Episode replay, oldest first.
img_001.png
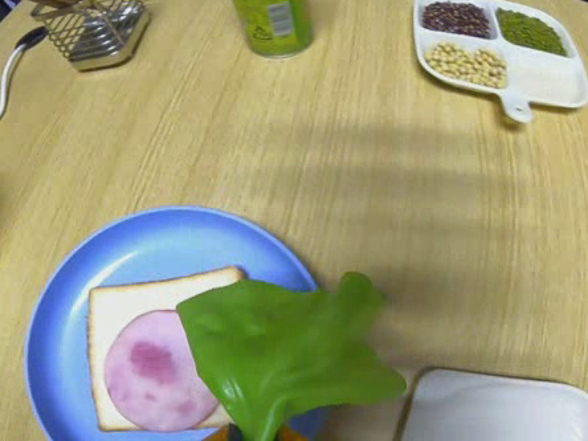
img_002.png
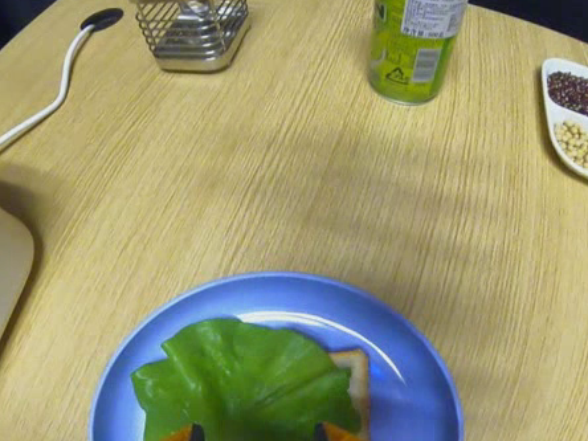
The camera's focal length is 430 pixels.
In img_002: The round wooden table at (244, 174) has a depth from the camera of 31.7 centimeters.
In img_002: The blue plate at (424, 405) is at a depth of 20.9 centimeters.
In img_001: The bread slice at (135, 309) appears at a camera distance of 24.6 centimeters.
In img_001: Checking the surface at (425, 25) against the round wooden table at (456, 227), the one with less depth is the round wooden table at (456, 227).
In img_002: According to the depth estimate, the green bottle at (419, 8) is 24.4 centimeters from the camera.
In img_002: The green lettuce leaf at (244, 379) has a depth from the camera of 21.2 centimeters.
